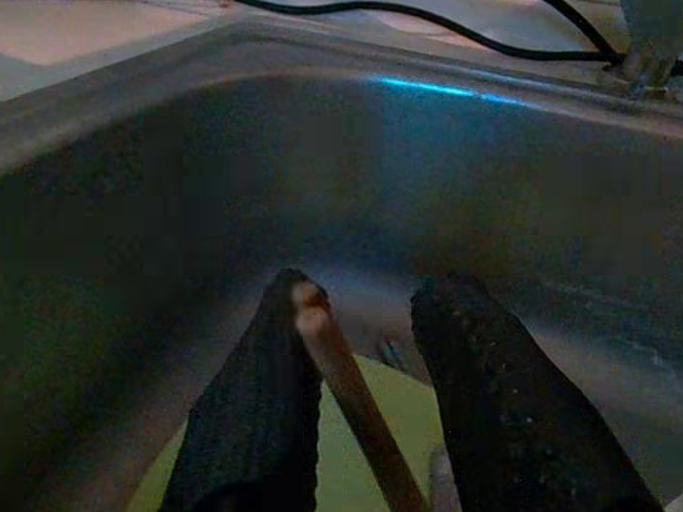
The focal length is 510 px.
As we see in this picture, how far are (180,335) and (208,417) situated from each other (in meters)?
0.225

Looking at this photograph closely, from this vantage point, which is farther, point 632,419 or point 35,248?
point 632,419

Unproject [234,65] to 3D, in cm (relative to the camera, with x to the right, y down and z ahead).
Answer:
(-6.0, -10.7, 27.8)

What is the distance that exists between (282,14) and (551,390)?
367 millimetres

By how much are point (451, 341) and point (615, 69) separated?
28.2cm

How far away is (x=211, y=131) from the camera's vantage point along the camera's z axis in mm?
262

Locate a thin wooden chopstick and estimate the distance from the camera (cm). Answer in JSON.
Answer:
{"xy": [363, 419], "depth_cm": 8.1}

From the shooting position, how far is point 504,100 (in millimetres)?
272

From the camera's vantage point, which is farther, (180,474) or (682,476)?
(682,476)

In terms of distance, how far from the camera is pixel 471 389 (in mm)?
74

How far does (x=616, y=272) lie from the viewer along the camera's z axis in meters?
0.295

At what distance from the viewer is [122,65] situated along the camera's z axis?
10.01 inches

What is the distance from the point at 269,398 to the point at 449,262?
27.2 centimetres

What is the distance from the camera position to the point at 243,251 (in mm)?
311

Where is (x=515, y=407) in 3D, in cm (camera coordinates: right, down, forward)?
(2.3, 2.0, 6.5)

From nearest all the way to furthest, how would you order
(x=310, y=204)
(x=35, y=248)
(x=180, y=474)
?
(x=180, y=474)
(x=35, y=248)
(x=310, y=204)

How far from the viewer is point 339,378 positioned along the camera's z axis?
79 mm

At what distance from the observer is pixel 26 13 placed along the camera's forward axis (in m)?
0.320
